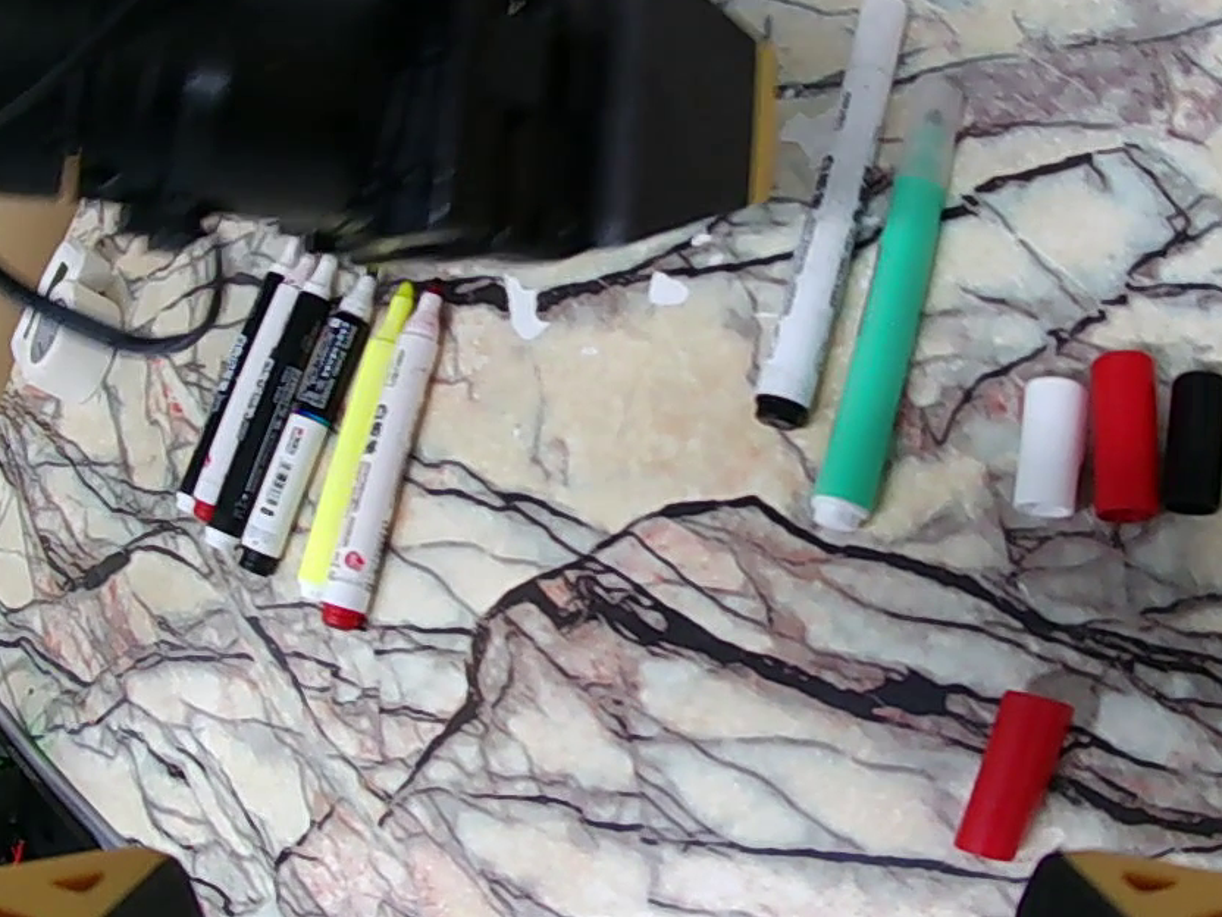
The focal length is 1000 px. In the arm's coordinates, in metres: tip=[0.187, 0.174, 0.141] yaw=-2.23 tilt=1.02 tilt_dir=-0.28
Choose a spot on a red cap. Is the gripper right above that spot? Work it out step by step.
Red cap: pixel (1027, 734)
Spot straight below the gripper: (960, 798)
Gap right in the image ≈ 0.019 m
Gap up in the image ≈ 0.013 m
Image right, in the arm's axes = (cos(yaw), sin(yaw)) = (cos(-2.23), sin(-2.23)) = (-0.612, -0.790)
Image up, in the arm's axes = (-sin(yaw), cos(yaw)) = (0.790, -0.612)
Move = gap right · image right + gap up · image up = 0.019 · (-0.612, -0.790) + 0.013 · (0.790, -0.612) = (-0.001, -0.023) m
Goal = tip + move = (0.187, 0.174) + (-0.001, -0.023) = (0.186, 0.151) m
Length of the move = √((-0.001)² + (-0.023)²) = 0.023 m
Lined up (within 0.02 m)? 0.023 ≥ 0.02, so no
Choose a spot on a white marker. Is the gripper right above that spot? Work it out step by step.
White marker: pixel (792, 374)
Spot straight below the gripper: (960, 798)
Gap right in the image ≈ -0.033 m
Gap up in the image ≈ 0.112 m
Image right, in the arm's axes = (cos(yaw), sin(yaw)) = (cos(-2.23), sin(-2.23)) = (-0.612, -0.790)
Image up, in the arm's axes = (-sin(yaw), cos(yaw)) = (0.790, -0.612)
Move = gap right · image right + gap up · image up = -0.033 · (-0.612, -0.790) + 0.112 · (0.790, -0.612) = (0.109, -0.042) m
Goal = tip + move = (0.187, 0.174) + (0.109, -0.042) = (0.296, 0.132) m
Length of the move = √(0.109² + (-0.042)²) = 0.117 m
Lined up (within 0.02 m)? 0.117 ≥ 0.02, so no
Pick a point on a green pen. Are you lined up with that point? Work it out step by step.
Green pen: pixel (904, 269)
Spot straight below the gripper: (960, 798)
Gap right in the image ≈ 0.001 m
Gap up in the image ≈ 0.135 m
Image right, in the arm's axes = (cos(yaw), sin(yaw)) = (cos(-2.23), sin(-2.23)) = (-0.612, -0.790)
Image up, in the arm's axes = (-sin(yaw), cos(yaw)) = (0.790, -0.612)
Move = gap right · image right + gap up · image up = 0.001 · (-0.612, -0.790) + 0.135 · (0.790, -0.612) = (0.106, -0.083) m
Goal = tip + move = (0.187, 0.174) + (0.106, -0.083) = (0.293, 0.091) m
Length of the move = √(0.106² + (-0.083)²) = 0.135 m
Lined up (within 0.02 m)? 0.135 ≥ 0.02, so no
